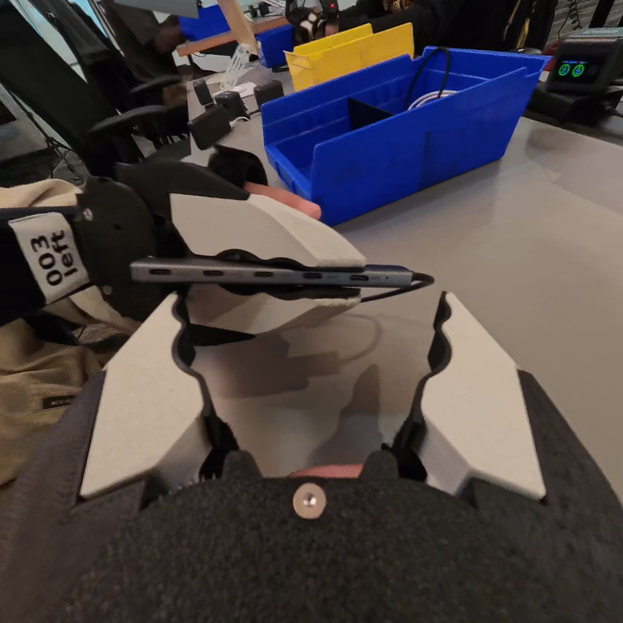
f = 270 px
### Say the depth of the surface at 445,417. (in cm)
It's about 6.8 centimeters away.

### Tell me the distance from the viewpoint to the surface at 200,404. (in cm)
7.2 centimeters from the camera.

### Find which of the surface at 372,416 and the surface at 88,50 lies farther from the camera.
The surface at 88,50 lies farther out.

### The surface at 158,386 or the surface at 79,214, which one's closer?
It looks like the surface at 158,386 is nearer.

### Between the surface at 445,417 and the surface at 200,404, what's the distance? (in cm)
Around 6.2 centimeters, point to point.

